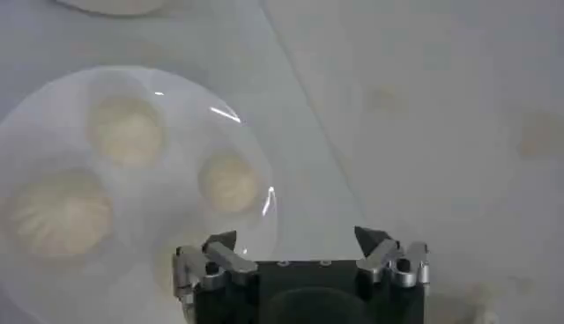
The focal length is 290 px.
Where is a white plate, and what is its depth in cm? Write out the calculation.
Location: (159, 205)
Edges: (138, 67), (138, 289)
Span in pixels = 289 - 67 = 222 px
Physical span ~ 25.9 cm
Depth = focal length * physical span / span in pixels = 290 * 25.9 / 222 = 33.8 cm
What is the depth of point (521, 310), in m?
0.467
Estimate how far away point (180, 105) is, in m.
0.393
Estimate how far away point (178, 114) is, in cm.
39.0
